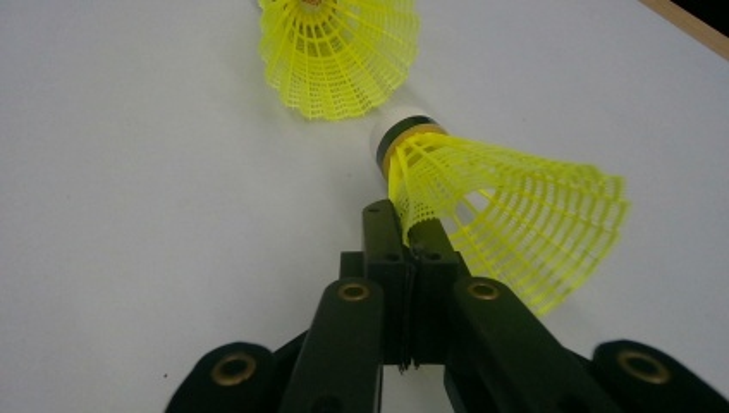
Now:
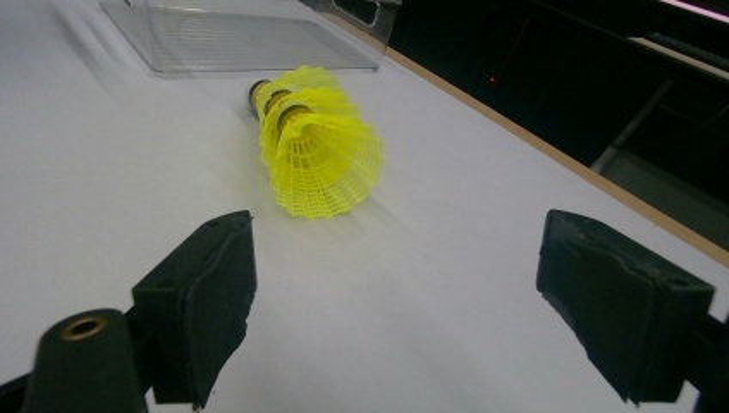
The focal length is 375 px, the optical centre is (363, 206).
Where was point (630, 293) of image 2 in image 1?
on the gripper
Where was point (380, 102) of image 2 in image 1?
out of view
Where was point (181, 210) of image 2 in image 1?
[164, 126]
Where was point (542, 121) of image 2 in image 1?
out of view
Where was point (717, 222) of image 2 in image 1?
out of view
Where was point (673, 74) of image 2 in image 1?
out of view
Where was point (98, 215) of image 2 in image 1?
[64, 133]
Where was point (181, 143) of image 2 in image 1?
[177, 33]
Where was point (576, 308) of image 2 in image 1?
on the gripper
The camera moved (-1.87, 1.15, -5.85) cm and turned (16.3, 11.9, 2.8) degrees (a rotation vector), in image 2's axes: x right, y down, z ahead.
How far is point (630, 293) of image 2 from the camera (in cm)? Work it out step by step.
In image 1: it moves with the camera, so can't triangulate
Depth by eye: about 6.9 cm
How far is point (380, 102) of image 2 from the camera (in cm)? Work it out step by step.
In image 1: out of view, so can't triangulate
Depth by eye: about 38.0 cm
